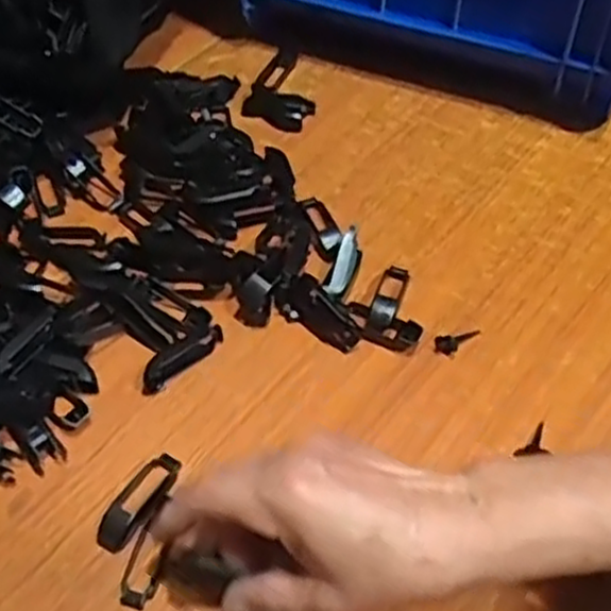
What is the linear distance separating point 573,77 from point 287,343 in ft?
0.899

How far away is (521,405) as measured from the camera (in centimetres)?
45.2

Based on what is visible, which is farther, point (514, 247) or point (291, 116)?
point (291, 116)

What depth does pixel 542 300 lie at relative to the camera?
0.497 meters

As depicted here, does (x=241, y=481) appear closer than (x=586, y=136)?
Yes

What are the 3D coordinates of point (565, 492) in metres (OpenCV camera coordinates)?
(0.104, 0.075, 0.324)

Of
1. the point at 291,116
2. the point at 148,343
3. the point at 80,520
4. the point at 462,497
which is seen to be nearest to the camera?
the point at 462,497

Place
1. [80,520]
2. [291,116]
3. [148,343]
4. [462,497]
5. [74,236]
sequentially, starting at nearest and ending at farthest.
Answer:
[462,497]
[80,520]
[148,343]
[74,236]
[291,116]

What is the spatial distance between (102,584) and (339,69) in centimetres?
42.5

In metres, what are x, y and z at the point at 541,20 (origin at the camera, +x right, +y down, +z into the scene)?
(0.158, -0.191, 0.541)

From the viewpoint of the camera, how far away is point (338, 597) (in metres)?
0.326

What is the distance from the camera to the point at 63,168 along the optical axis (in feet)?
1.823

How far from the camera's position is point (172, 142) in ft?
1.864

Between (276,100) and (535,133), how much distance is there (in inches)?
7.58

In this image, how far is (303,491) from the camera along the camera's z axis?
324mm

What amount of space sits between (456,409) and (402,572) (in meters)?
0.149

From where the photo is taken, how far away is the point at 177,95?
0.600 m

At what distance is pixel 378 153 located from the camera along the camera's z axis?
581mm

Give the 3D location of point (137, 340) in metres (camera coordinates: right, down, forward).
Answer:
(-0.102, 0.021, 0.482)

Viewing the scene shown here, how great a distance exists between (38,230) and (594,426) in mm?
372

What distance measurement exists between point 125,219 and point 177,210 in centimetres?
3.8

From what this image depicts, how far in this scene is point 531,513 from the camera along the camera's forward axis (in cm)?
32.1

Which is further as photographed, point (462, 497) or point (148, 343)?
point (148, 343)
